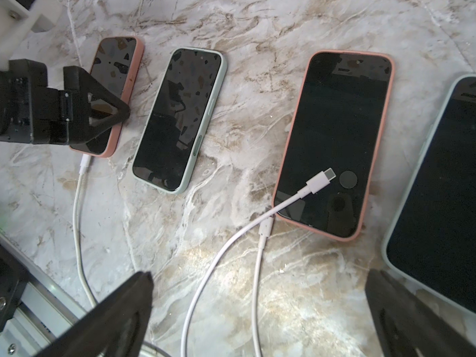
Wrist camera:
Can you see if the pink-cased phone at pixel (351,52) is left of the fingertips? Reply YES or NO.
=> NO
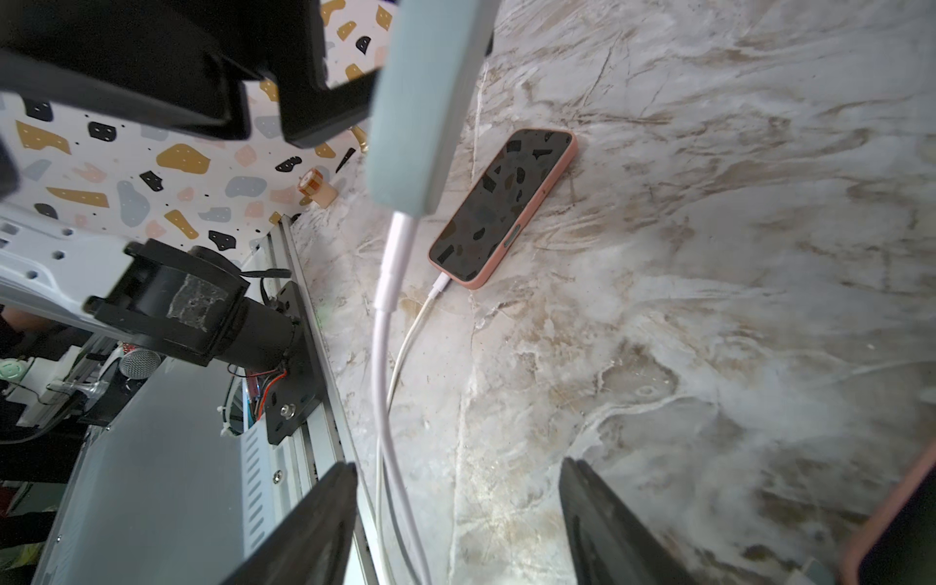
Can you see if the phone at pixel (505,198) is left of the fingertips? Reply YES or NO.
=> NO
